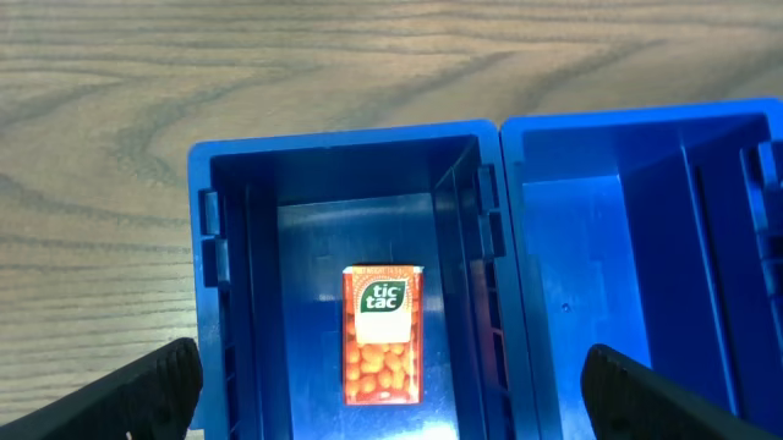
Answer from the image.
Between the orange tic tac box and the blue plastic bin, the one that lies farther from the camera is the blue plastic bin.
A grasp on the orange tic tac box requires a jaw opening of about 30 mm.
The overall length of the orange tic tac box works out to 53 mm.
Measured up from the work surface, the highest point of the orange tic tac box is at 50 mm.
